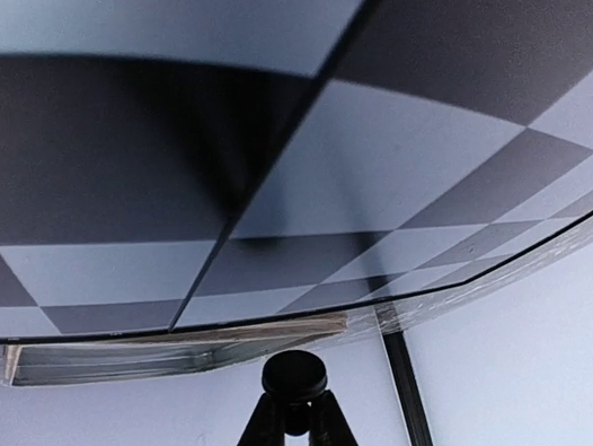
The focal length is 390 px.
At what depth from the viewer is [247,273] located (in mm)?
73

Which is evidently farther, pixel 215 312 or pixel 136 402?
pixel 136 402

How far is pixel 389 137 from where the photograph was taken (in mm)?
40

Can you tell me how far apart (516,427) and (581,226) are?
43.5 cm

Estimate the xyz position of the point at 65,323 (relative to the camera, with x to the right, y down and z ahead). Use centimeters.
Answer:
(-5.7, 2.5, 8.2)

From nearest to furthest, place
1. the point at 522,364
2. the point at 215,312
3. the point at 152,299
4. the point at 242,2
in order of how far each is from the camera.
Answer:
1. the point at 242,2
2. the point at 152,299
3. the point at 215,312
4. the point at 522,364

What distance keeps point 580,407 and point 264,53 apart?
24.20 inches

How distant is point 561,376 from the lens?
0.43 metres

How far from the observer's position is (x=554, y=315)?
0.45 metres

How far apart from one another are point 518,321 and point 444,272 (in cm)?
48.9

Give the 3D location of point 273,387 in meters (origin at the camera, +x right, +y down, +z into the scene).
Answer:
(-0.005, 0.038, 0.085)

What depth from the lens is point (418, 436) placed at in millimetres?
647

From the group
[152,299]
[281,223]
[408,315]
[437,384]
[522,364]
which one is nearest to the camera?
[281,223]

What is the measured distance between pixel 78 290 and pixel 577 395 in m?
0.60

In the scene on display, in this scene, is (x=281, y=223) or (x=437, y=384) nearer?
(x=281, y=223)

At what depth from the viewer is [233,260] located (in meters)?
0.07

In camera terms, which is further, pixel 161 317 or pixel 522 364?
pixel 522 364

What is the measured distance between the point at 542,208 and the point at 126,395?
56.8 centimetres

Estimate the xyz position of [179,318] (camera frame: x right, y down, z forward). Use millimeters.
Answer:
(-31, 26, 99)

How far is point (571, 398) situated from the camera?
1.367 ft

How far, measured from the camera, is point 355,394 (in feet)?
2.17

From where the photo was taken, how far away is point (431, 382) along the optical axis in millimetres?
657

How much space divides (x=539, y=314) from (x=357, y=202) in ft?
1.84
